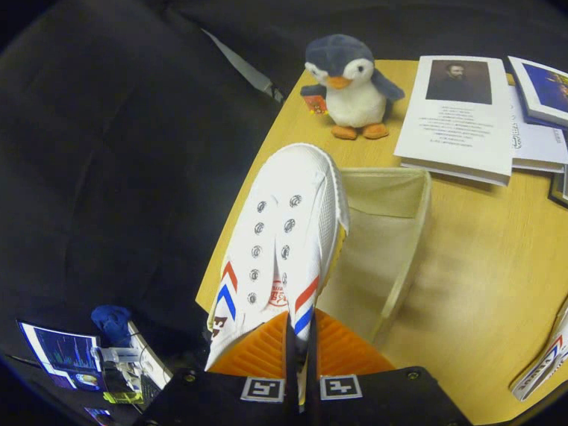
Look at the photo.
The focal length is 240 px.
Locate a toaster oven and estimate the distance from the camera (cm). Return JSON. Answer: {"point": null, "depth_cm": null}
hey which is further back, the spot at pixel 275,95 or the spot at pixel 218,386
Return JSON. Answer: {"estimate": "spot at pixel 275,95"}
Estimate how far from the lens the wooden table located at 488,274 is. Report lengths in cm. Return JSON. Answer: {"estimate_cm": 24.2}
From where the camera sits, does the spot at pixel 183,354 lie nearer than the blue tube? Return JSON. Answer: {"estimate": null}
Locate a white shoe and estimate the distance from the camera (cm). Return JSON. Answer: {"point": [280, 236], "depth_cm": 14.1}
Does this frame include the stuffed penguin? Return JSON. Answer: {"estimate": true}
